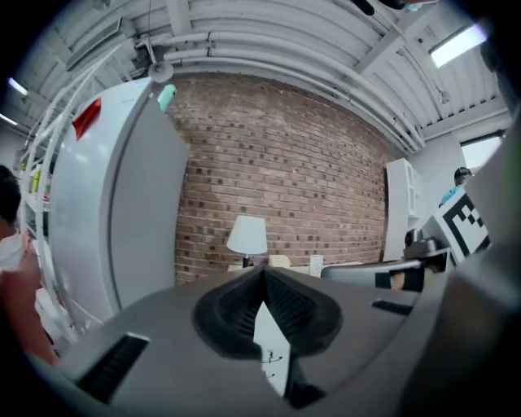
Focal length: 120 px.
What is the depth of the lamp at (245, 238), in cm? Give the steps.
Actual span ≈ 18.6 cm
Edge pixels: (231, 233), (266, 247)
Span in the image = √((266 − 231)² + (247 − 233)²) = 38 px
Depth = focal length × actual span / span in the image = 120 × 18.6 / 38 = 58.7 cm
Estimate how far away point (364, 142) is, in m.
1.186
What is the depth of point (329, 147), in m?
1.026
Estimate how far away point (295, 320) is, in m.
0.062
